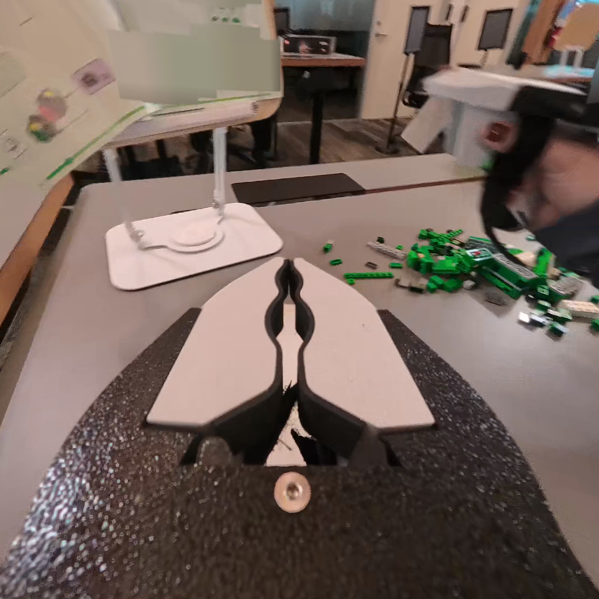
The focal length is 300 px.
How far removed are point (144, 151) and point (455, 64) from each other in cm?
410.1

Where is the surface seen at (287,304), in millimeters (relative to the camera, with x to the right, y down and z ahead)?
(-14, 5, 343)

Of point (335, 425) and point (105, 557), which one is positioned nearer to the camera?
point (105, 557)

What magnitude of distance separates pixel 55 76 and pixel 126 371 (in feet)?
0.850

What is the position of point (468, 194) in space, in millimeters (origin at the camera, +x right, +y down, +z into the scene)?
(337, -210, 603)

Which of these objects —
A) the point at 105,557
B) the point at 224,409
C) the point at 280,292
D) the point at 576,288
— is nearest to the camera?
the point at 105,557

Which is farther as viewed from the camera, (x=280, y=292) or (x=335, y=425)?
(x=280, y=292)

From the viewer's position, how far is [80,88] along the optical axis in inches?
8.30

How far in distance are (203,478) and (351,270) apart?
1.202ft

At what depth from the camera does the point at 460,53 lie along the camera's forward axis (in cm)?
386.4

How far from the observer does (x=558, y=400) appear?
0.279m

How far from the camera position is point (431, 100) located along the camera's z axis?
2.491 metres

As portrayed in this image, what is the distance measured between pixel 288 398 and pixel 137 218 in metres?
0.394

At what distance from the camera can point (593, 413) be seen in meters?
0.271

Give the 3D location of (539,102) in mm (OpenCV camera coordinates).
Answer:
(150, -124, 187)

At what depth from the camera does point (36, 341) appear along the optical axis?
11.38 inches

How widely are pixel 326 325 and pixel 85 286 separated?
1.207 feet

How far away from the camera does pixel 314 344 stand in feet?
0.278

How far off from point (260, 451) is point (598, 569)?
215 millimetres

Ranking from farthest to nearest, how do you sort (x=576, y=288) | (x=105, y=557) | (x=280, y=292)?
(x=576, y=288) > (x=280, y=292) > (x=105, y=557)

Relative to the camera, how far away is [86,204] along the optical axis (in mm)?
494

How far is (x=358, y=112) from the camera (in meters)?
3.878
